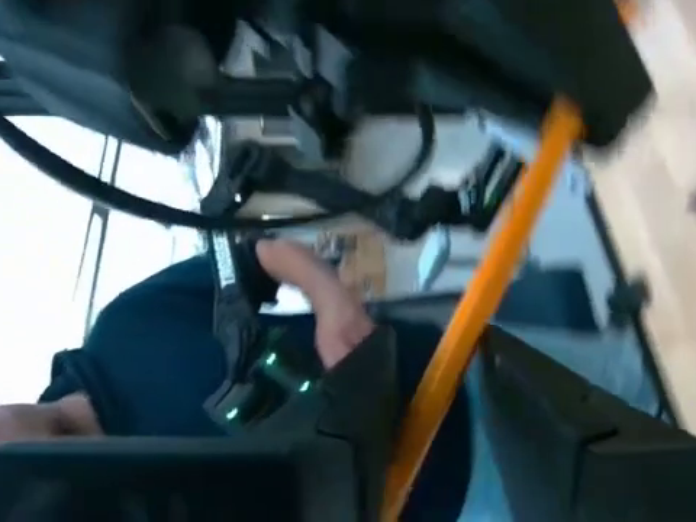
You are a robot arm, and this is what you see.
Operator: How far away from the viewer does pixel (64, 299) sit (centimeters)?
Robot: 260.6 cm.
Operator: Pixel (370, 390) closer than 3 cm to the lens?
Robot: No.
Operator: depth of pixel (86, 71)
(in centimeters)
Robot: 9.8 cm.
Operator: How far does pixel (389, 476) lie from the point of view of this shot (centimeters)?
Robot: 8.7 cm.
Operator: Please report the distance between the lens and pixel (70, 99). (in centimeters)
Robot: 11.1 cm.
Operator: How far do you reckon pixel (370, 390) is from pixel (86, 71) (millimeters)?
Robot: 85 mm.
